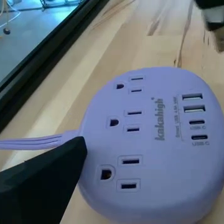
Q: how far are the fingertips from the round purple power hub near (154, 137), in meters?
The fingertips are 0.012 m from the round purple power hub near (154, 137).

